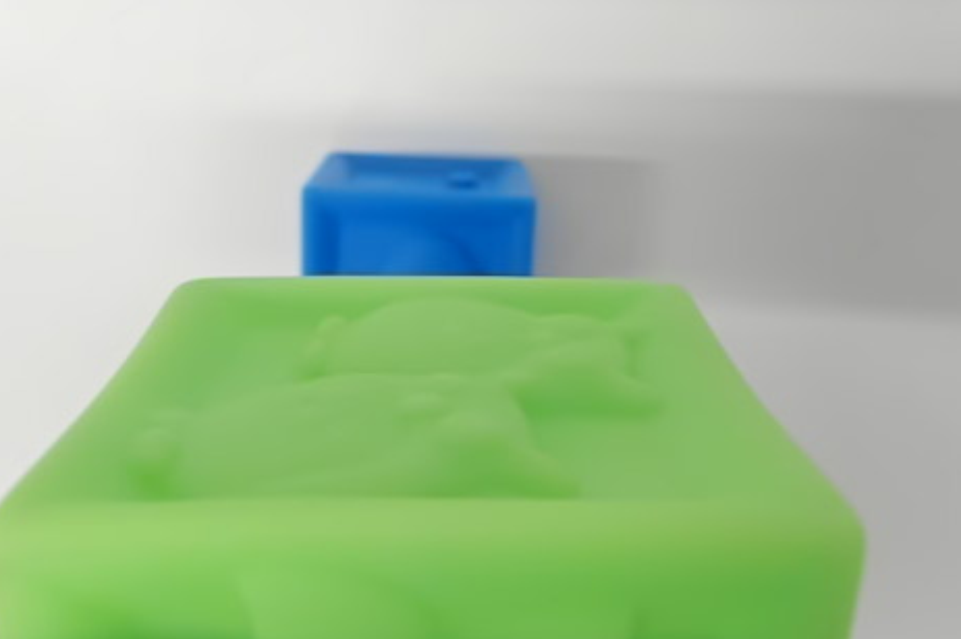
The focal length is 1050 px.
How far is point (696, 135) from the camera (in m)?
0.28
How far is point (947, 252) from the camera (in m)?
0.29
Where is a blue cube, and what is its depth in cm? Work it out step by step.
Position in the image: (387, 214)
Endpoints: (304, 214), (534, 214)
Size in the image = 534 - 304 = 230 px
True size ≈ 5.3 cm
Depth = focal length × true size / size in the image = 1050 × 5.3 / 230 = 24.2 cm
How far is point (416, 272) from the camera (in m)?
0.24
